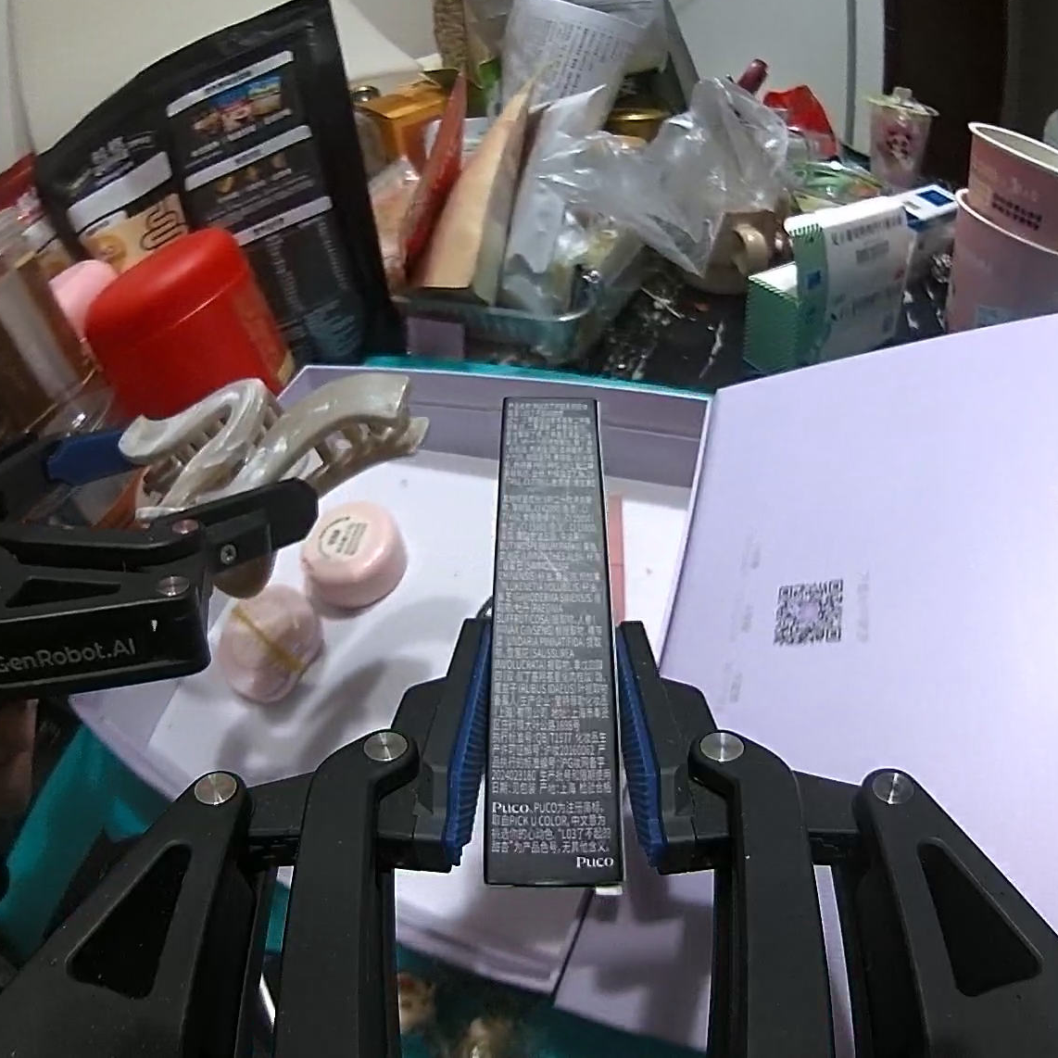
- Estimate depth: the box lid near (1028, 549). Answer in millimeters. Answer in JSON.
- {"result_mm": 107}
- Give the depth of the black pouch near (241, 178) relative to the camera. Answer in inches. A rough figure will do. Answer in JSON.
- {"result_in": 11}
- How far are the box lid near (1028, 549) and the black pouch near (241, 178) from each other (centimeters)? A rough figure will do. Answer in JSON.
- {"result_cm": 41}
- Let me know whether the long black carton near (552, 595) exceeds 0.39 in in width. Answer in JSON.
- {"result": true}
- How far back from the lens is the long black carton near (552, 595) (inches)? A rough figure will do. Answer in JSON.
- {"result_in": 5}
